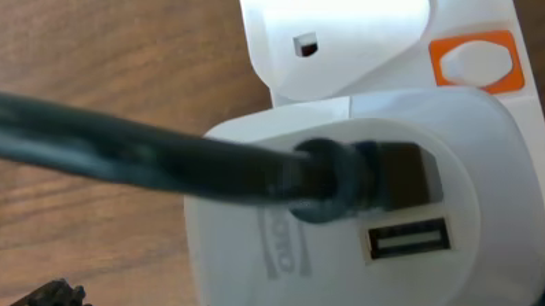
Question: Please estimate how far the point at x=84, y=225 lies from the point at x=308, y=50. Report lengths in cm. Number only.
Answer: 11

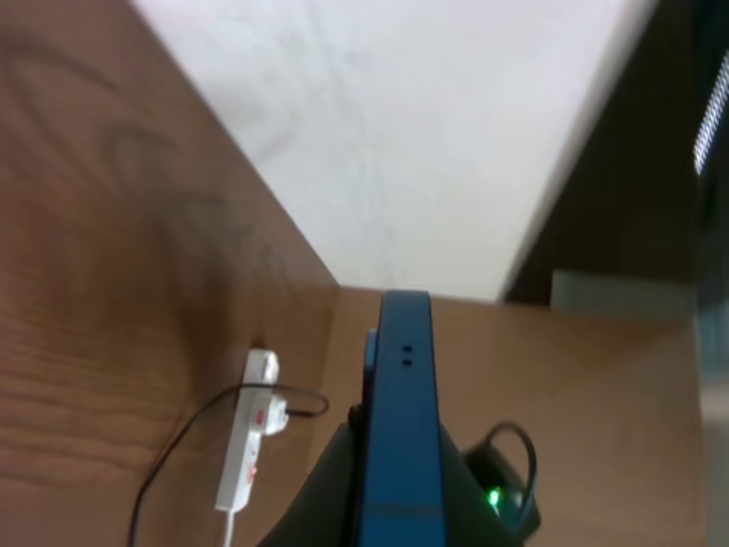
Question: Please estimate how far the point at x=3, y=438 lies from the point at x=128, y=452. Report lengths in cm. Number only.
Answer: 14

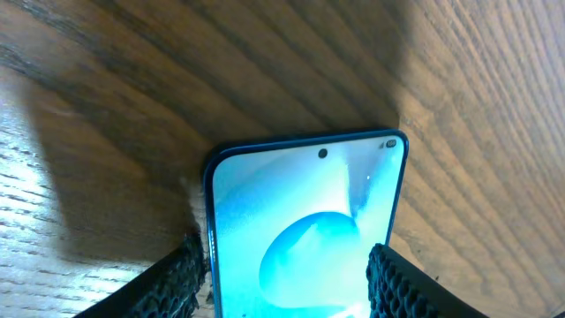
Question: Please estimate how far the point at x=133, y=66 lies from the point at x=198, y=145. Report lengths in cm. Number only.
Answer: 3

